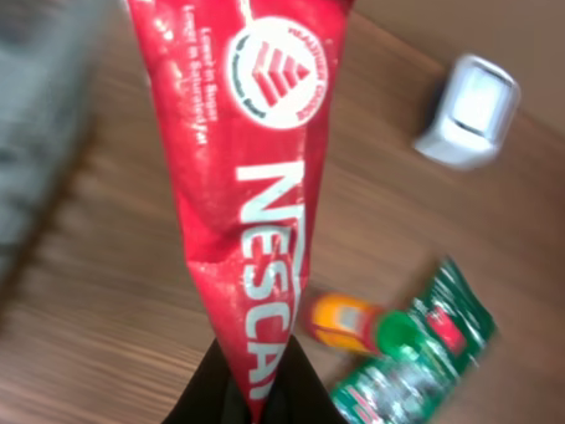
> Estimate how far from the lens the surface at (x=256, y=348) is. In mm, please. Just the number.
69
> Where along the depth axis is the surface at (x=109, y=348), counting from the camera? In mm, please. Just the number.
409
> Depth comparison between the surface at (x=57, y=300) and the surface at (x=416, y=52): which is farther?
surface at (x=416, y=52)
> Roughly how far is the surface at (x=57, y=300) from the surface at (x=515, y=205) in the actual scene? In mm, please. Just the number.
661
